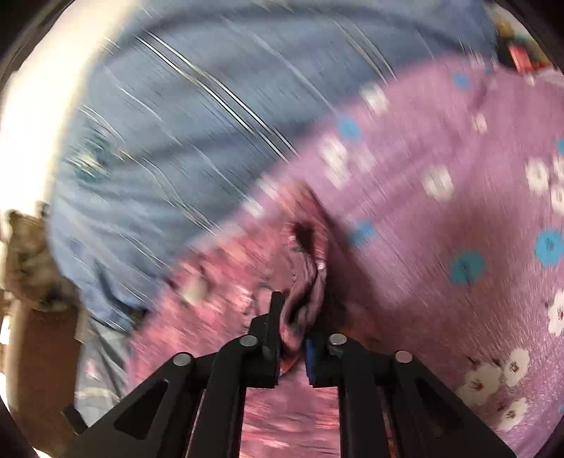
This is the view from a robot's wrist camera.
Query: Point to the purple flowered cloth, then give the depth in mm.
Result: (441, 211), 115 mm
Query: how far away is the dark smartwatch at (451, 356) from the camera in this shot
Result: not in this picture
